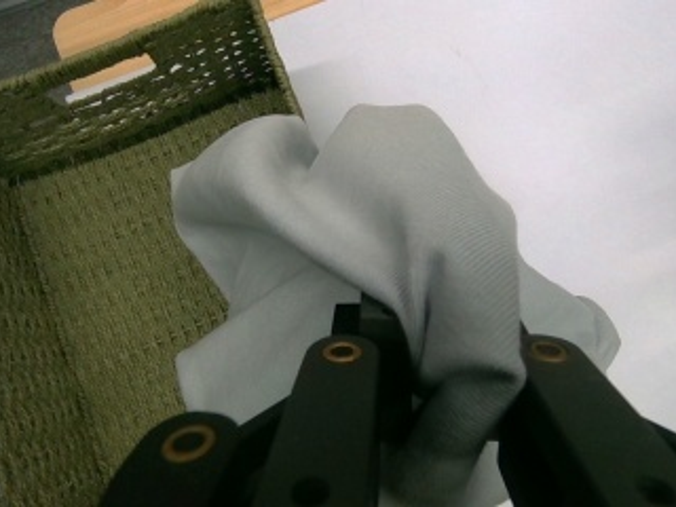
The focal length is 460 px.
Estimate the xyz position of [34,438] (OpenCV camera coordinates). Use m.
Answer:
(-0.206, 0.126, 0.327)

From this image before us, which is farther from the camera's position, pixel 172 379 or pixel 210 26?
pixel 172 379

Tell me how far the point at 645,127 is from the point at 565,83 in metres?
0.086

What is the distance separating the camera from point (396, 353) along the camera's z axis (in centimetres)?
8.6

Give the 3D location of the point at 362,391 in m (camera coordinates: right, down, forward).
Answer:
(0.004, 0.020, 0.065)

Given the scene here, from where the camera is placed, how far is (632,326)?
15.15 inches

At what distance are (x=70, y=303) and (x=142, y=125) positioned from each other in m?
0.162

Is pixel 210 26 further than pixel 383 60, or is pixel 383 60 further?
pixel 383 60

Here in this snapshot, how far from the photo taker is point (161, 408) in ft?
1.272

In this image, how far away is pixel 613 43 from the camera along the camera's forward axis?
1.371 feet

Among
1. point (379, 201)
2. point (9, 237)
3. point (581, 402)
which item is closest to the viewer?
point (581, 402)

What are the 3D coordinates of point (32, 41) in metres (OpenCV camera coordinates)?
(-0.723, -0.506, 1.142)

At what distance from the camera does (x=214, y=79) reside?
15.18 inches

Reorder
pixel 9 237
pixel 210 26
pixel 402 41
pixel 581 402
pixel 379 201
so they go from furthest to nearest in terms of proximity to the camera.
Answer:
pixel 402 41, pixel 9 237, pixel 210 26, pixel 379 201, pixel 581 402

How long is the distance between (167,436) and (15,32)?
1428mm

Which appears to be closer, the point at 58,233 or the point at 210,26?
the point at 210,26

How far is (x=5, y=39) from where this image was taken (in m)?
1.147

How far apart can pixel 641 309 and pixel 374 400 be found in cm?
42.0

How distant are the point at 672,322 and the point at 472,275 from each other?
41.9 centimetres

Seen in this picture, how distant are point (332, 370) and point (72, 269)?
1.324 feet

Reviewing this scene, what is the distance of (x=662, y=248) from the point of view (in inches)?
15.46

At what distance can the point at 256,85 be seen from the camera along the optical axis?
1.347ft

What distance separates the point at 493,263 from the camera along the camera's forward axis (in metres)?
0.076
